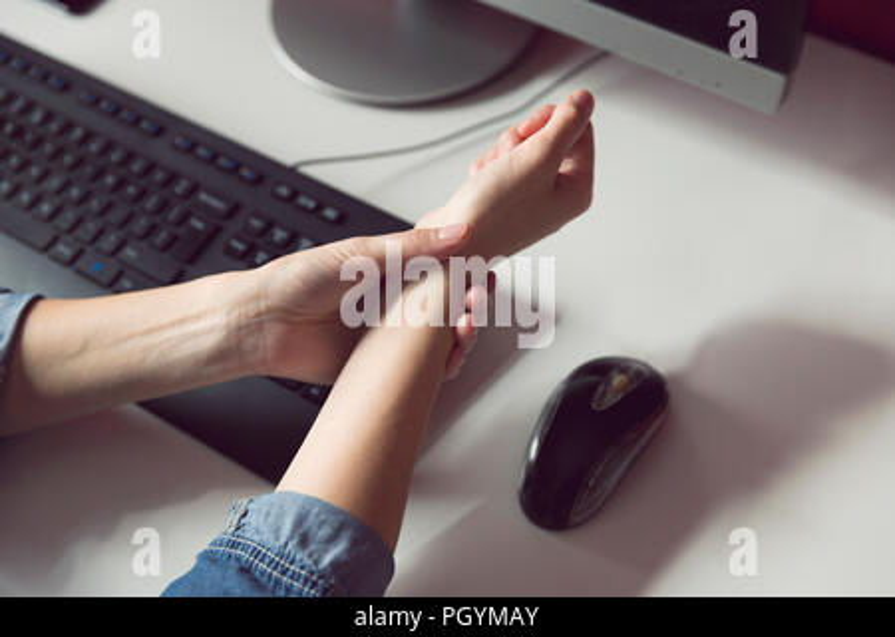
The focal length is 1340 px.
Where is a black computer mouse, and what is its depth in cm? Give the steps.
Position in the image: (589, 438)
Edge pixels: (534, 522), (641, 363)
Size in pixels = √((641 - 534)² + (522 - 363)²) = 192 px
Physical size ≈ 10.0 cm
Distance = focal length · physical size / size in pixels = 1340 · 10.0 / 192 = 69.8 cm
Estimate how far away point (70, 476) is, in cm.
72.8
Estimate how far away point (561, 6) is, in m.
0.778
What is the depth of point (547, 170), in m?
0.764
